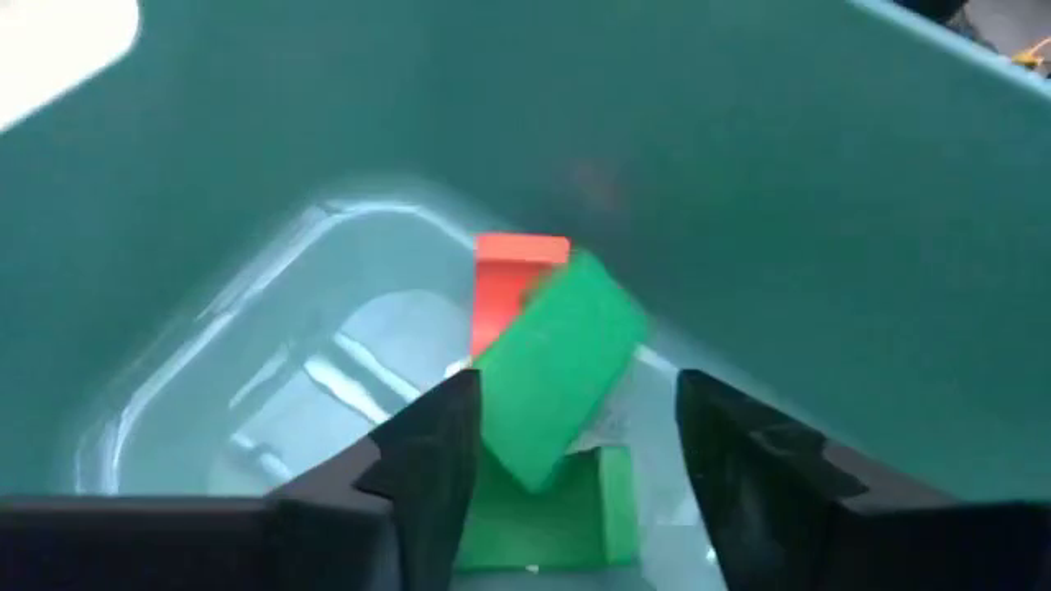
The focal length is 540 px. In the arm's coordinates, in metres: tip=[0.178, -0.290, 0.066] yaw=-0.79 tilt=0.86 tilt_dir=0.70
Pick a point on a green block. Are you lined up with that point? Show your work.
Green block: at (559, 370)
Where the gripper would land, going straight down: (567, 411)
Gap right in the image ≈ -0.003 m
Gap up in the image ≈ 0.010 m
Image right, in the arm's axes = (cos(yaw), sin(yaw)) = (cos(-0.79), sin(-0.79)) = (0.704, -0.710)
Image up, in the arm's axes = (-sin(yaw), cos(yaw)) = (0.710, 0.704)
Move = gap right × image right + gap up × image up = -0.003 × (0.704, -0.710) + 0.010 × (0.710, 0.704) = (0.005, 0.009) m
New position = tip + move = (0.178, -0.290) + (0.005, 0.009) = (0.183, -0.281) m
Distance to move = √(0.005² + 0.009²) = 0.010 m
Lined up (within 0.02 m)? 0.010 < 0.02, so yes
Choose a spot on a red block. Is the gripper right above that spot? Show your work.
Red block: at (518, 288)
Where the gripper would land, going straight down: (567, 411)
Gap right in the image ≈ -0.011 m
Gap up in the image ≈ 0.038 m
Image right, in the arm's axes = (cos(yaw), sin(yaw)) = (cos(-0.79), sin(-0.79)) = (0.704, -0.710)
Image up, in the arm's axes = (-sin(yaw), cos(yaw)) = (0.710, 0.704)
Move = gap right × image right + gap up × image up = -0.011 × (0.704, -0.710) + 0.038 × (0.710, 0.704) = (0.019, 0.035) m
New position = tip + move = (0.178, -0.290) + (0.019, 0.035) = (0.197, -0.255) m
Distance to move = √(0.019² + 0.035²) = 0.040 m
Lined up (within 0.02 m)? 0.040 ≥ 0.02, so no
